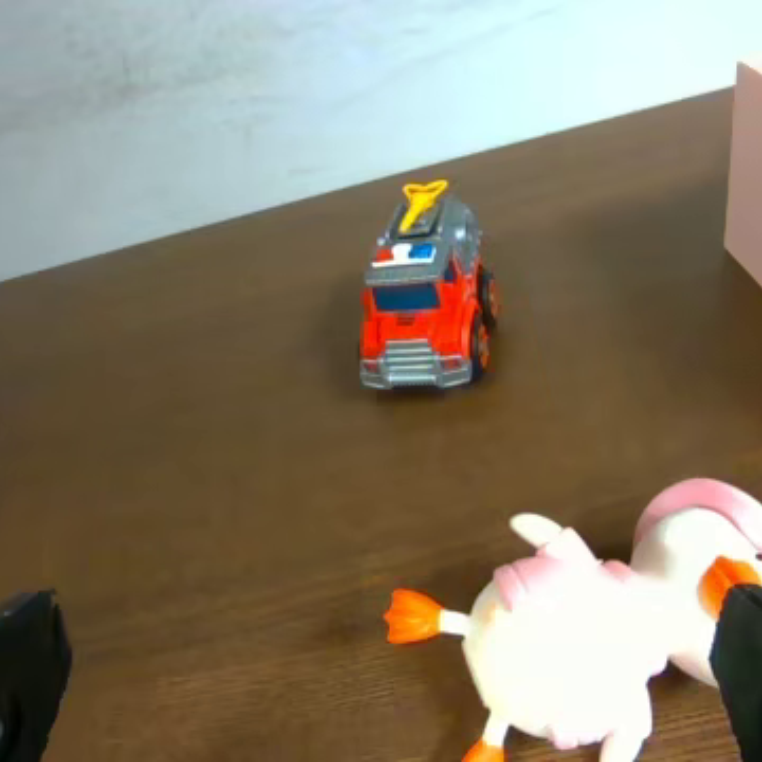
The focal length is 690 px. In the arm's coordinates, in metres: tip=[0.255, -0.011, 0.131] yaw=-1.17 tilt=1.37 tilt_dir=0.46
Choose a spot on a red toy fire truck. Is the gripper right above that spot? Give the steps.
Red toy fire truck: at (426, 318)
Where the gripper would land: below the picture
Error right in the picture ≈ -0.009 m
Error up in the picture ≈ 0.221 m
Picture right, in the arm's axes = (cos(yaw), sin(yaw)) = (cos(-1.17), sin(-1.17)) = (0.390, -0.921)
Picture up, in the arm's axes = (-sin(yaw), cos(yaw)) = (0.921, 0.390)
Move = error right × picture right + error up × picture up = -0.009 × (0.390, -0.921) + 0.221 × (0.921, 0.390) = (0.200, 0.094) m
New position = tip + move = (0.255, -0.011) + (0.200, 0.094) = (0.455, 0.083) m
Length of the move = √(0.200² + 0.094²) = 0.221 m
Lined up (within 0.02 m)? 0.221 ≥ 0.02, so no
